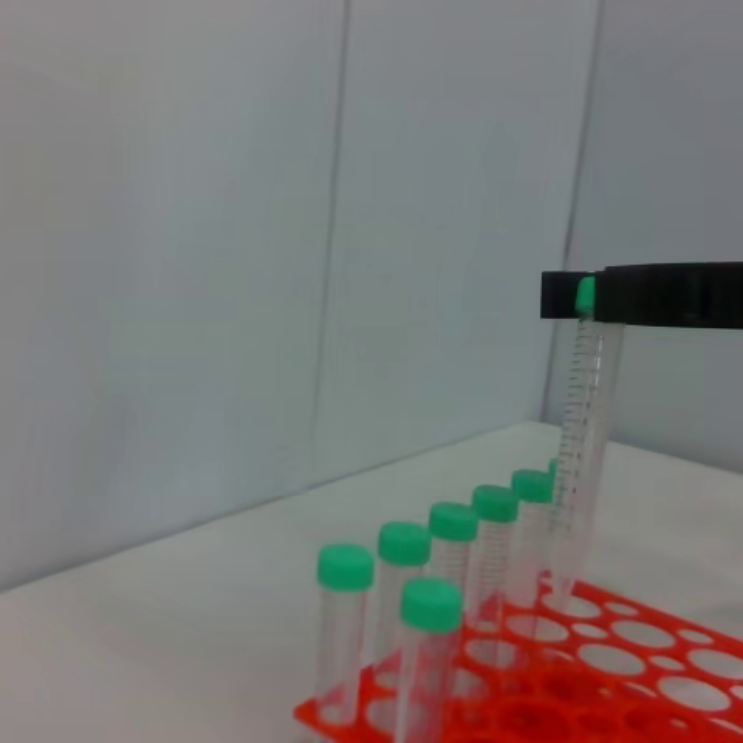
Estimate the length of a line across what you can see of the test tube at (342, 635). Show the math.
Real size ≈ 1.6 cm
Edges: (320, 635), (363, 635)
Apparent size = 363 − 320 = 43 px
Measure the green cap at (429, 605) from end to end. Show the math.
Real size ≈ 2.0 cm
Edges: (401, 605), (462, 605)
Apparent size = 462 − 401 = 61 px
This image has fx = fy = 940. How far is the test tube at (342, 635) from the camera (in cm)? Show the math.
Distance from the camera = focal length × real size / apparent size = 940 × 1.6 / 43 = 35.0 cm
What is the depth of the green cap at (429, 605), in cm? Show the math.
Distance from the camera = focal length × real size / apparent size = 940 × 2.0 / 61 = 30.8 cm
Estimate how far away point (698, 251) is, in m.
0.89
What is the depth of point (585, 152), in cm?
93.7
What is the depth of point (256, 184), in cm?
62.1
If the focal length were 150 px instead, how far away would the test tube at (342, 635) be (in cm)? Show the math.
Distance from the camera = focal length × real size / apparent size = 150 × 1.6 / 43 = 5.6 cm
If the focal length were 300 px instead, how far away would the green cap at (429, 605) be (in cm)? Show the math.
Distance from the camera = focal length × real size / apparent size = 300 × 2.0 / 61 = 9.8 cm
